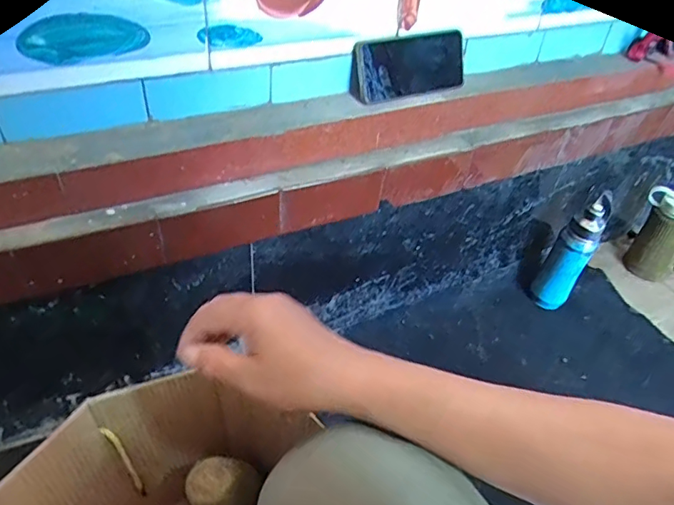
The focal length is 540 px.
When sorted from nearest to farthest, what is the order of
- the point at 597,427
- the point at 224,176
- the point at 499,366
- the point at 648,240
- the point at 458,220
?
the point at 597,427 < the point at 224,176 < the point at 458,220 < the point at 499,366 < the point at 648,240

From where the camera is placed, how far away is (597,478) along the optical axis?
29.8cm

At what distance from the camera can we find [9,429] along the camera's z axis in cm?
75.3

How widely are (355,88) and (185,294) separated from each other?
35.6cm

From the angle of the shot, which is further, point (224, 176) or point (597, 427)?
point (224, 176)

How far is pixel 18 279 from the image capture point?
57.4 cm

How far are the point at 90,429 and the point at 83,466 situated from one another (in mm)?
42

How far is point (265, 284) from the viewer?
79.0 centimetres

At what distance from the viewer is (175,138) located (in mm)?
594

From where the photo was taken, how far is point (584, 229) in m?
0.934

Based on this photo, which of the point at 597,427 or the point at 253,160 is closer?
the point at 597,427

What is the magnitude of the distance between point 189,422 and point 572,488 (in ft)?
1.227

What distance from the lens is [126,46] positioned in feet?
1.771

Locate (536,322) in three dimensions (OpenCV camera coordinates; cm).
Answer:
(39.7, 14.0, 106.7)

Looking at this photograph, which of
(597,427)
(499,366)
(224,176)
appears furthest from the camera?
(499,366)

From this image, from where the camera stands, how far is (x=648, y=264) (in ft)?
3.668

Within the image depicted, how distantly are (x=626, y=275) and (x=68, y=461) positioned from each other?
1.075 metres

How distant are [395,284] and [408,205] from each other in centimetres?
21.5

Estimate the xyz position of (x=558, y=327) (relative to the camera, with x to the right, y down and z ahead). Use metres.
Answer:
(0.436, 0.147, 1.054)

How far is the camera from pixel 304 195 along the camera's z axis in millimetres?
668

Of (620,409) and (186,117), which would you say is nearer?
(620,409)

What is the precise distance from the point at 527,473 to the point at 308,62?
489 mm

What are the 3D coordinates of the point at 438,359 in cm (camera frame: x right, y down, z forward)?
(18.9, 19.8, 99.6)
